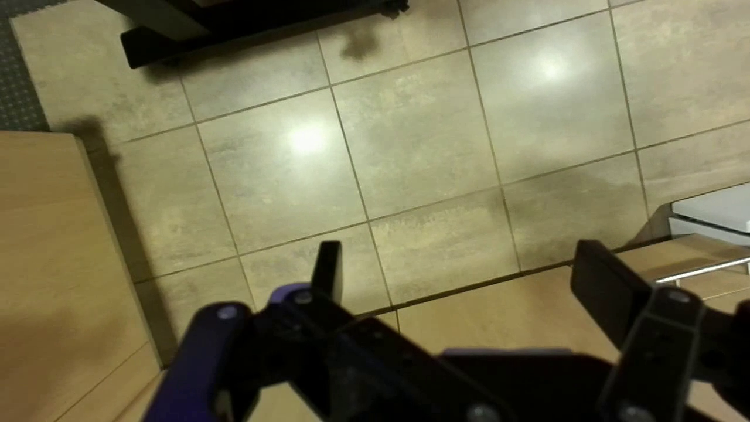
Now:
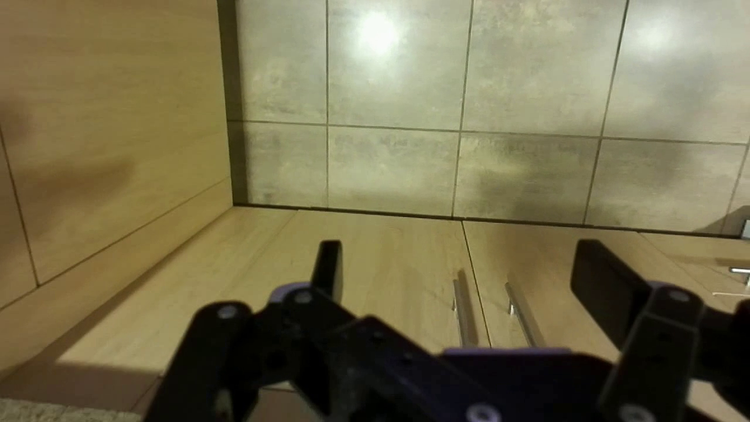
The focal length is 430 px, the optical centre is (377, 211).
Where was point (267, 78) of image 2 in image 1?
[166, 230]
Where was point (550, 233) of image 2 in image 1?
[482, 295]
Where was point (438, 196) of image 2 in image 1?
[370, 290]
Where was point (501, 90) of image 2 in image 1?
[391, 172]
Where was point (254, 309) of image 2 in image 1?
on the gripper
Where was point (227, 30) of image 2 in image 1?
[114, 197]
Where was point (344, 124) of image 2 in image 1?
[255, 249]
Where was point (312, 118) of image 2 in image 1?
[221, 254]
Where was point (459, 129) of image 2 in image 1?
[366, 219]
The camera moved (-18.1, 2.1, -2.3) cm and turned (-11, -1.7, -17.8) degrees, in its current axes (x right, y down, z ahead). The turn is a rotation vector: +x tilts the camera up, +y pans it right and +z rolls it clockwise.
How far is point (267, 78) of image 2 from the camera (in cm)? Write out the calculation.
Same point in image 1: (166, 230)
Lens distortion: small
Corrected for the turn = (166, 230) rotated by (11, 1.7, 17.8) degrees = (194, 84)
Parallax in x = 194 - 267 = -73 px
Pixels from centre = 194 - 377 = -183 px
Depth = (focal length * move right - pixels from centre * move ahead) / parallax = (430 * (-18.1) - (-183) * (-2.3)) / (-73) = (-7783 - 420.9) / (-73) = -8203.9 / (-73) = 112.4 cm
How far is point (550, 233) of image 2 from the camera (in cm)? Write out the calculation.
Same point in image 1: (482, 295)
Lens distortion: small
Corrected for the turn = (482, 295) rotated by (11, 1.7, 17.8) degrees = (475, 242)
Parallax in x = 475 - 550 = -75 px
Pixels from centre = 475 - 377 = 98 px
Depth = (focal length * move right - pixels from centre * move ahead) / parallax = (430 * (-18.1) - 98 * (-2.3)) / (-75) = (-7783 - (-225.4)) / (-75) = -7557.6 / (-75) = 100.8 cm
